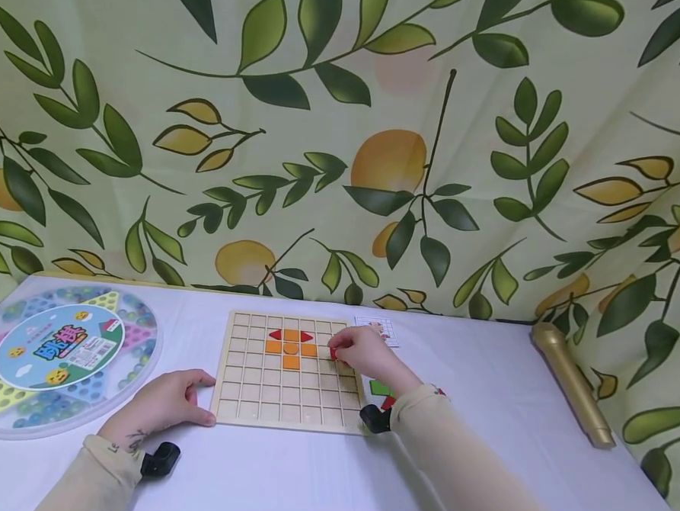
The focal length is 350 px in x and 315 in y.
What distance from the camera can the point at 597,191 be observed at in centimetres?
58.1

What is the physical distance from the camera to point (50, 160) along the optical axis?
46.2 centimetres

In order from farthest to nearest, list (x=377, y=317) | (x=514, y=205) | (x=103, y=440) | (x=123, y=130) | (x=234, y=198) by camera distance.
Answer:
(x=377, y=317), (x=514, y=205), (x=234, y=198), (x=123, y=130), (x=103, y=440)

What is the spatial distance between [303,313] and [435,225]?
0.285m

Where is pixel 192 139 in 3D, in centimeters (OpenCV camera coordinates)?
(-20.1, -17.6, 45.8)

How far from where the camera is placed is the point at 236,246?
60.1cm

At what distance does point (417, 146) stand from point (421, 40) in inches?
5.09

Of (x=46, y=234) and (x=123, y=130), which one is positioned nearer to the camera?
(x=123, y=130)

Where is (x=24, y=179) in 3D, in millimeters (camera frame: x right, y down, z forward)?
(-493, -133, 483)

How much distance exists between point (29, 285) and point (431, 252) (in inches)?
28.15

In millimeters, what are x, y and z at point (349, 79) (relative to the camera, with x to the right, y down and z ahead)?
(10, -234, 435)

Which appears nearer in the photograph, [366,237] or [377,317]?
[366,237]

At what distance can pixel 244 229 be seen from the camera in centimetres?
57.7

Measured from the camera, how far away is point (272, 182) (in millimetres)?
521

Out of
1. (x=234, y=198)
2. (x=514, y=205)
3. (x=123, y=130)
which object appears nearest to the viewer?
(x=123, y=130)

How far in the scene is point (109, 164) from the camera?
46.9 centimetres

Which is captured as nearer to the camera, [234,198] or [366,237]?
[234,198]

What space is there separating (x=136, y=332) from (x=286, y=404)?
27.0cm

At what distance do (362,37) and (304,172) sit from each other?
0.189 m

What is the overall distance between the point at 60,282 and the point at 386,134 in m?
0.623

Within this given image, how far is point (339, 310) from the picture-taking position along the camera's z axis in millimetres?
688

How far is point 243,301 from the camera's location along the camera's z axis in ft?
2.134

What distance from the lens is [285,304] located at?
0.672m
